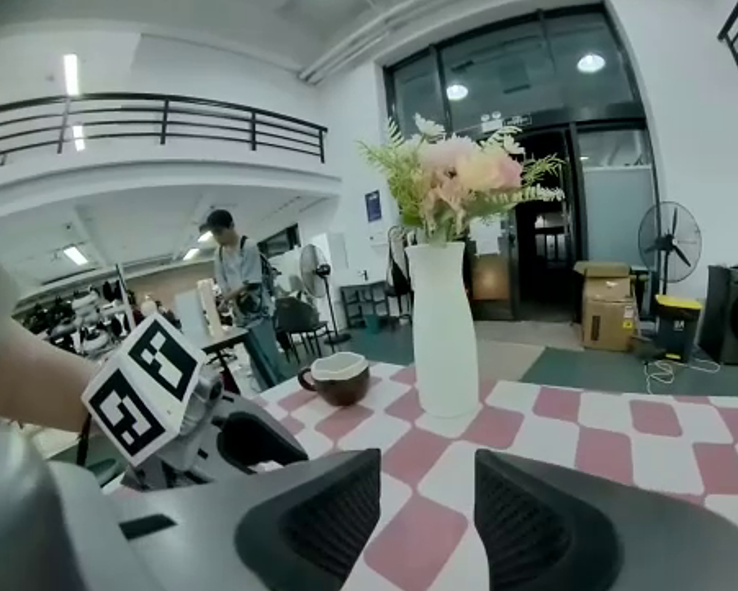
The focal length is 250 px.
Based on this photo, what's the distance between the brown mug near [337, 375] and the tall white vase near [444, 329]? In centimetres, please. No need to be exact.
19 cm
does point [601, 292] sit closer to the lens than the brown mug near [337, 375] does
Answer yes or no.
no
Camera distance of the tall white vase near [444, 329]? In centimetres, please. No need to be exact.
29 cm
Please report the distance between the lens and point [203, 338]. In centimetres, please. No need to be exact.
150 cm
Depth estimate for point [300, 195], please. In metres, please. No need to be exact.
4.24 m
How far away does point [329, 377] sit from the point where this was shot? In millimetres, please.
381 mm
